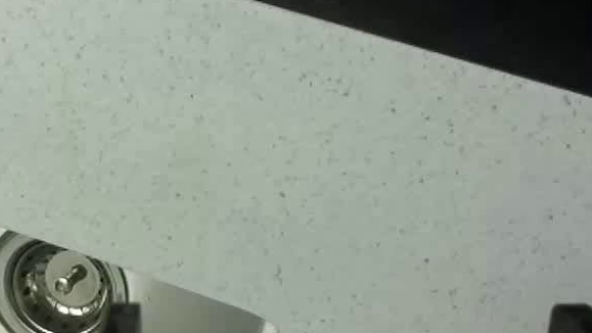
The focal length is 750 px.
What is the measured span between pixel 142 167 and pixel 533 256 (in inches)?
7.60

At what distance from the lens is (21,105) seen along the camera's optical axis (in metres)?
0.376

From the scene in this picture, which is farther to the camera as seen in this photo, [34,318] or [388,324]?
[34,318]

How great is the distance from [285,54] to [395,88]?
5.3 cm

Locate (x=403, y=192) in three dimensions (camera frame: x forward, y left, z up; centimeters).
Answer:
(36.7, -5.0, -1.3)

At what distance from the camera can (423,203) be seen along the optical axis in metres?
0.367

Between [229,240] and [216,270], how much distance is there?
0.018 m

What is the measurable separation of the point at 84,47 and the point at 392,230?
17.6 cm

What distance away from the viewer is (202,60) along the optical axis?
364mm

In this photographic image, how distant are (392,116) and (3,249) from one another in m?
0.361

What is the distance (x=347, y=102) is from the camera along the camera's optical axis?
1.186 feet

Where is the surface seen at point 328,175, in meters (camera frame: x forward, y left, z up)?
(0.369, -0.015, -0.005)

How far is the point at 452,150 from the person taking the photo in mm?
360

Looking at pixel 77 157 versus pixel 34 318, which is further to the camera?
pixel 34 318

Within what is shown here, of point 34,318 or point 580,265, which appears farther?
point 34,318

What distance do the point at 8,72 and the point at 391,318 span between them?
231 mm

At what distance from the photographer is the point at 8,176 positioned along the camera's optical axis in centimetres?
38.6

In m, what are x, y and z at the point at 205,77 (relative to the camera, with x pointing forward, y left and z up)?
(0.366, 0.044, 0.043)

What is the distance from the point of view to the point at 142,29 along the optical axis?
0.363 meters

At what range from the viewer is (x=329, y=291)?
0.380 meters

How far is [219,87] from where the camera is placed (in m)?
0.366
